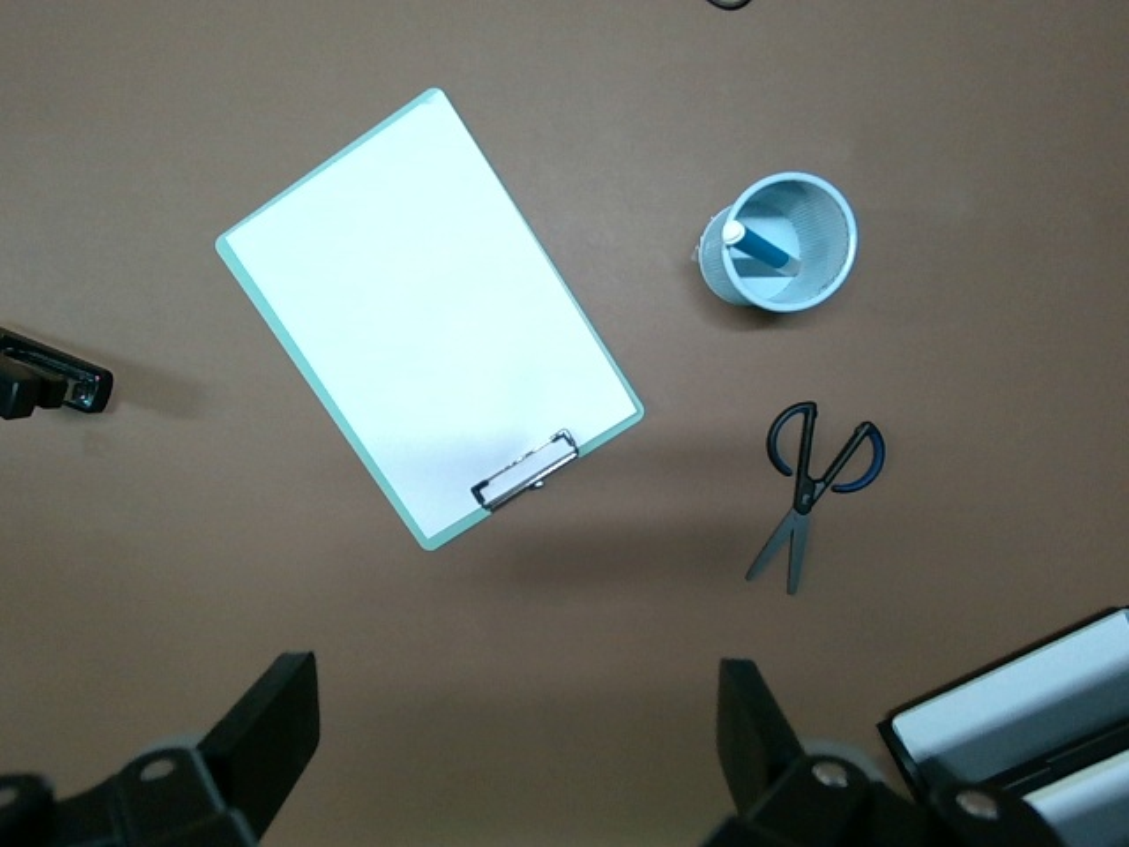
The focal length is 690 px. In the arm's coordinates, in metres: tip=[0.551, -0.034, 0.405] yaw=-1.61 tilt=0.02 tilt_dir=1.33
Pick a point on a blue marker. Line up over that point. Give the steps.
Blue marker: at (762, 247)
Going straight down, the gripper lands at: (561, 444)
Offset right in the picture ≈ 0.141 m
Offset up in the picture ≈ 0.146 m
Picture right, in the arm's axes = (cos(yaw), sin(yaw)) = (cos(-1.61), sin(-1.61)) = (-0.039, -0.999)
Picture up, in the arm's axes = (-sin(yaw), cos(yaw)) = (0.999, -0.039)
Move = offset right × picture right + offset up × picture up = 0.141 × (-0.039, -0.999) + 0.146 × (0.999, -0.039) = (0.140, -0.147) m
New position = tip + move = (0.551, -0.034) + (0.140, -0.147) = (0.691, -0.181) m
Length of the move = √(0.140² + (-0.147)²) = 0.203 m
Lined up before moving (within 0.02 m)? 0.203 ≥ 0.02, so no
